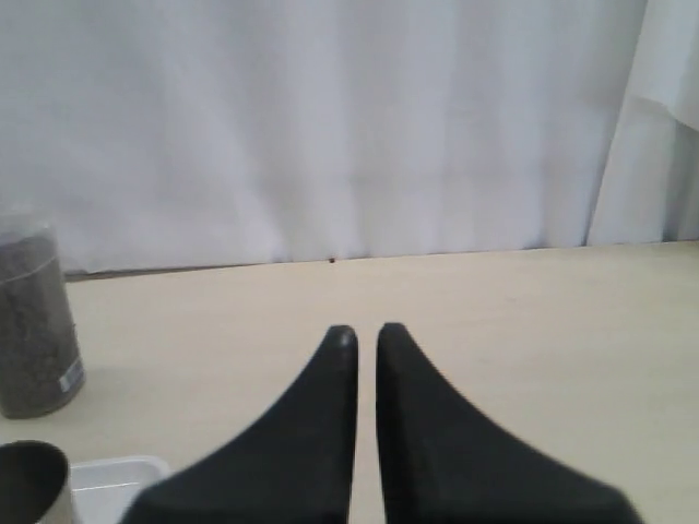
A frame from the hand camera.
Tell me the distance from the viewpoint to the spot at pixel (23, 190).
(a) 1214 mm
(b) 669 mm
b
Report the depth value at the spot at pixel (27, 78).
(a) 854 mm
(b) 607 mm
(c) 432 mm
b
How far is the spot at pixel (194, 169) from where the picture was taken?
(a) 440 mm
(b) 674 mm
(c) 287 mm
b
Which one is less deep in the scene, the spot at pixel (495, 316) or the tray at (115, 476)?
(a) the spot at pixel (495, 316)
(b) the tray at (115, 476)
b
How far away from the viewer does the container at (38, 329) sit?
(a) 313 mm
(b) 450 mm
b
